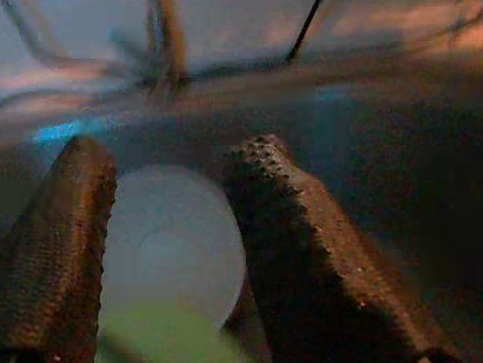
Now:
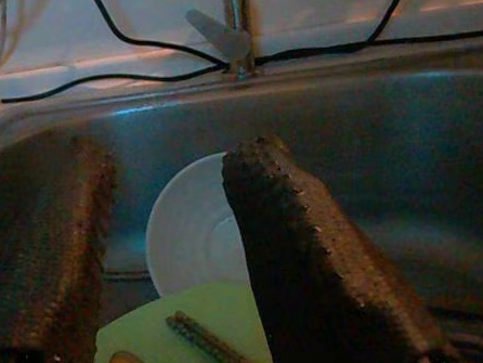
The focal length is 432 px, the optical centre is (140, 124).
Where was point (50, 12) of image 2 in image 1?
out of view
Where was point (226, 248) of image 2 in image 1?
[151, 264]
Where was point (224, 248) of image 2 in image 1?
[149, 264]
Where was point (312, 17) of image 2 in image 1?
[233, 36]
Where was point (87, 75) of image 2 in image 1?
[16, 94]
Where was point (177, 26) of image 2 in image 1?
[103, 45]
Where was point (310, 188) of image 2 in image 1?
on the gripper
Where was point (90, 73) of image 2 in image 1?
[19, 92]
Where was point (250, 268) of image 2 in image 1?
on the gripper
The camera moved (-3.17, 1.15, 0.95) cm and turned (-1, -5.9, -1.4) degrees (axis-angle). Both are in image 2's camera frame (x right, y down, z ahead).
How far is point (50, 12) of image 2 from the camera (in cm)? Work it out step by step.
Match in image 1: out of view, so can't triangulate
Estimated depth ≈ 52.8 cm
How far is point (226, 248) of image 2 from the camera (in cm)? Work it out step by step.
Match in image 1: (151, 264)
Lens distortion: small
With the camera's turn undone = (151, 264) rotated by (1, 5.9, 1.4) degrees = (192, 258)
Disparity in x = 192 - 226 = -34 px
Pixels from centre = 192 - 140 = 52 px
Depth = (focal length * move right - pixels from centre * move ahead) / disparity = (432 * (-3.17) - 52 * 0.95) / (-34) = (-1369.44 - 49.4) / (-34) = -1418.84 / (-34) = 41.7 cm
